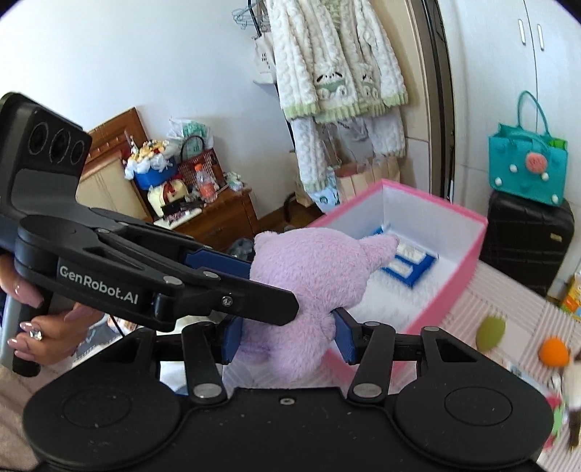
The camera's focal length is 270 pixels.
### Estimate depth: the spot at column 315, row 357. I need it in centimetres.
About 14.0 cm from the camera.

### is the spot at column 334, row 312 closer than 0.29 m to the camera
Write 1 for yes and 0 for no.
1

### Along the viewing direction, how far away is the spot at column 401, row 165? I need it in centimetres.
It's roughly 124.8 cm from the lens.

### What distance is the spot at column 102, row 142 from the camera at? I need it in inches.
37.9 in from the camera.

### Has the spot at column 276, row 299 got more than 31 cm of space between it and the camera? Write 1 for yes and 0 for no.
0

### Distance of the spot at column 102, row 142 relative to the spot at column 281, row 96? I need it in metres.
Close to 0.845 m.

